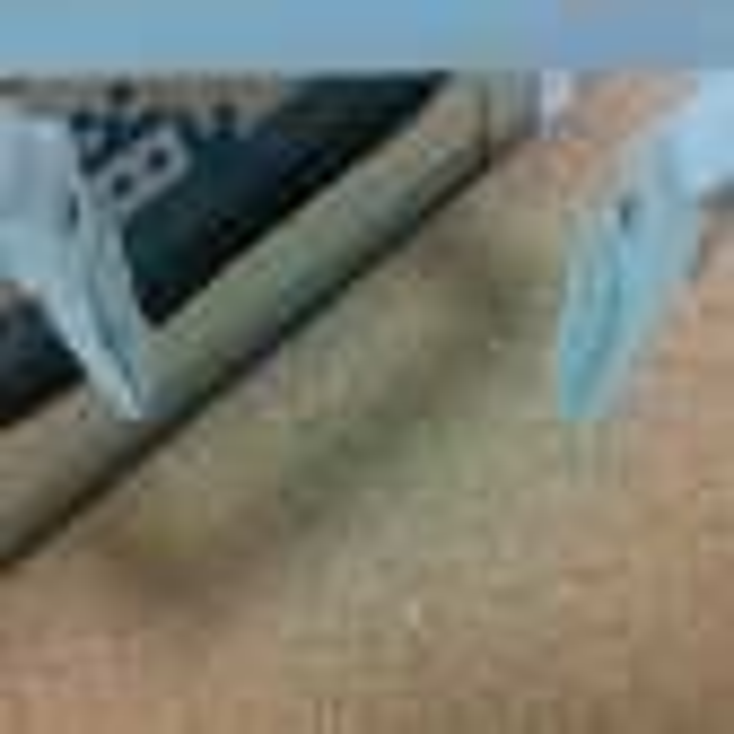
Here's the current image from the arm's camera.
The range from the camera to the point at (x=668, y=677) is 33.4 centimetres.
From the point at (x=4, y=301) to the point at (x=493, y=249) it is 22.3 centimetres.
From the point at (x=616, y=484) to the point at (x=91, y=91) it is 24.9 centimetres.
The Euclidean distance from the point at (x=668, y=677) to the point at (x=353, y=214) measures 25.4 centimetres.
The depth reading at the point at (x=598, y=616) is 35.0 centimetres.
